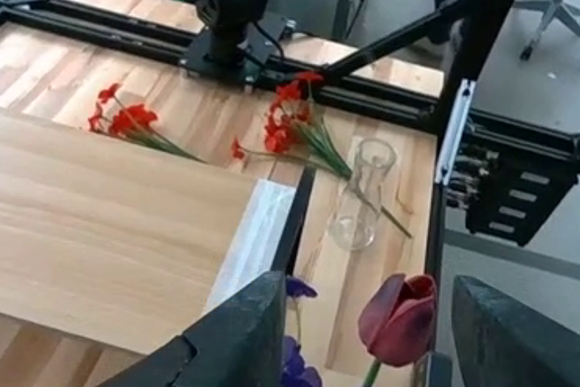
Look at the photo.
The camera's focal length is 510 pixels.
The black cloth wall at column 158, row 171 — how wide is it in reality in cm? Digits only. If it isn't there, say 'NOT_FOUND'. NOT_FOUND
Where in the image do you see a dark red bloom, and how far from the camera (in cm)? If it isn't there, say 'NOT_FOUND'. column 400, row 317, 23.6 centimetres
